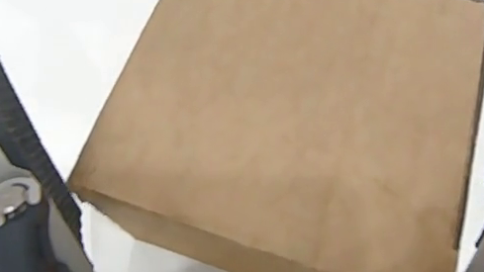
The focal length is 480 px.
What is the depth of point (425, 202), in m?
0.096
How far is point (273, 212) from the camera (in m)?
0.089
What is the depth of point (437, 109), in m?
0.105
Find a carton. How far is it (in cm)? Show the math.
Pixel: (309, 110)
Opposite edges: (143, 28), (474, 146)
Apparent size = √((474 − 143)² + (146 − 28)²) = 351 px
True size ≈ 7.7 cm
Depth = focal length × true size / apparent size = 480 × 7.7 / 351 = 10.5 cm
